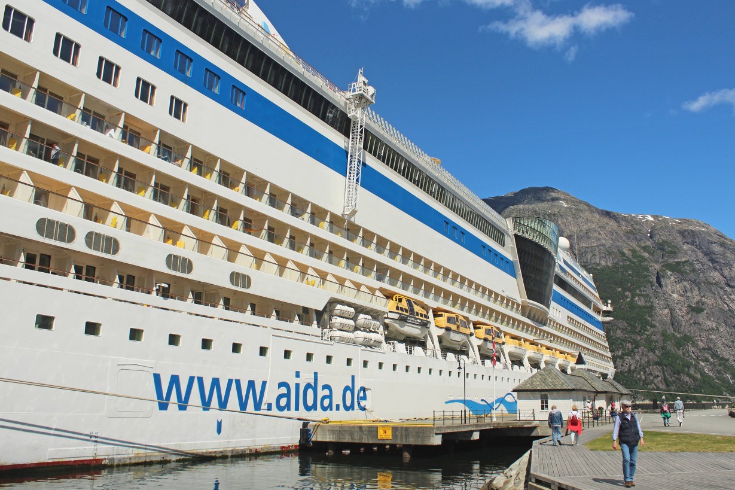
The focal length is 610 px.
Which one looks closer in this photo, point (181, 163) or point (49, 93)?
point (49, 93)

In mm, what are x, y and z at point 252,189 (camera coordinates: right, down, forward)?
(-5048, -2446, 27002)

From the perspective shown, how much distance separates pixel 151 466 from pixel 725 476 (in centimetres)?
1523

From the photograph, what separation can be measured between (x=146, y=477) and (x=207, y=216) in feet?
34.7

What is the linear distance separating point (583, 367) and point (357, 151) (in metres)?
43.7

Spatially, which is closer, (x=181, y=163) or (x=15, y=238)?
(x=15, y=238)

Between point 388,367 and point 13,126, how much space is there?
19520mm

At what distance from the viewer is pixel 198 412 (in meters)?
20.4

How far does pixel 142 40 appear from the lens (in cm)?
2265

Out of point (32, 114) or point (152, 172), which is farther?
point (152, 172)

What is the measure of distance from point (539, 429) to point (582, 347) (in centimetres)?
4663

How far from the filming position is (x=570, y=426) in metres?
22.8

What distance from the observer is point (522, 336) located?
54.9 meters

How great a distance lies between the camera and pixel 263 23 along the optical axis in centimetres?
3317

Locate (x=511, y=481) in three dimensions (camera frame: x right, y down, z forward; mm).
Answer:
(4037, 6642, 17190)

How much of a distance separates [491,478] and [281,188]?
15.4 m

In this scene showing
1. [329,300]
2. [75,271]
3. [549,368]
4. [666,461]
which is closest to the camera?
[666,461]

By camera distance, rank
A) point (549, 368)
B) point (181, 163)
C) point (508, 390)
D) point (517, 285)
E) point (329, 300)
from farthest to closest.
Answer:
point (517, 285) > point (508, 390) > point (549, 368) > point (329, 300) > point (181, 163)

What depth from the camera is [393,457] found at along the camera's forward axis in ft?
83.8

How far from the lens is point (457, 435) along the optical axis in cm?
2762

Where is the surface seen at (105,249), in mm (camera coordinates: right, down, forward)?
(-8090, 130, 18974)

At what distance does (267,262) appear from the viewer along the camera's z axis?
26.4 meters

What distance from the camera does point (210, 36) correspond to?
25.8 meters
